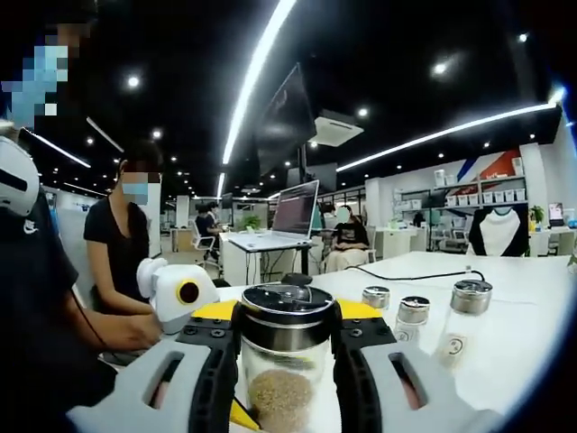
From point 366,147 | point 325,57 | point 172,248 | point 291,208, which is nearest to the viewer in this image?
point 291,208

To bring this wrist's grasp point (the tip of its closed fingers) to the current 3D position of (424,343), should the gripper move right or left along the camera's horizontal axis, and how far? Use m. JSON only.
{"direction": "right", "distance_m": 0.202}

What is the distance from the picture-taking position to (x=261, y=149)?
41.85 inches

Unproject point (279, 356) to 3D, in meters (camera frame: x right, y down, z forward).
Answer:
(-0.004, 0.073, 0.080)

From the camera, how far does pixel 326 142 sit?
3.494m

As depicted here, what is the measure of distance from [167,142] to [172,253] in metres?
2.958

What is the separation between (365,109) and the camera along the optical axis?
2.383 meters

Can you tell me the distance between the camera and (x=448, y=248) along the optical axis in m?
3.113

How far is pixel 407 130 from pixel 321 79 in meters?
2.282

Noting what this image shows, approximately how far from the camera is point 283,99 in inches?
28.68

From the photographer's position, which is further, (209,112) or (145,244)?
(209,112)

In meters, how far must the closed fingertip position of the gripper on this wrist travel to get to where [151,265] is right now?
0.161

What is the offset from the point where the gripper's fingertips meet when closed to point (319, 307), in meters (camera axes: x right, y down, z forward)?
(0.005, -0.010, -0.040)

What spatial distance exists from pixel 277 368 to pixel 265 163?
3.370 feet

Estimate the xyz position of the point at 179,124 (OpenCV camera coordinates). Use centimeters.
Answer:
(-213.3, -183.4, 304.4)

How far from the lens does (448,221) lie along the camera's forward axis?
11.120ft

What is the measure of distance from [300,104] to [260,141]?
49.8 centimetres

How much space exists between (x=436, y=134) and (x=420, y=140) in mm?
395

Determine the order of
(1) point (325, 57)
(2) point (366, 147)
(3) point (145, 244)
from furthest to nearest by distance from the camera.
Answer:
(2) point (366, 147), (1) point (325, 57), (3) point (145, 244)

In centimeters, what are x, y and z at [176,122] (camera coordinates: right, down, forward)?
(-215.4, -184.4, 292.2)

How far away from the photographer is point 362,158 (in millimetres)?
4406

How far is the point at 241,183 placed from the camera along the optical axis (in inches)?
228.58

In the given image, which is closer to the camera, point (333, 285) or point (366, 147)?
point (333, 285)

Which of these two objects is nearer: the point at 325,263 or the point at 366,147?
the point at 325,263

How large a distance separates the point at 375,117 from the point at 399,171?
8.522 ft

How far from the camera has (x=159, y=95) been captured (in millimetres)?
2043

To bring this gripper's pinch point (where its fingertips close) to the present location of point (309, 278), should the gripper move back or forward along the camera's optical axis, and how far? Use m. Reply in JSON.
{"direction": "forward", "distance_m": 0.442}
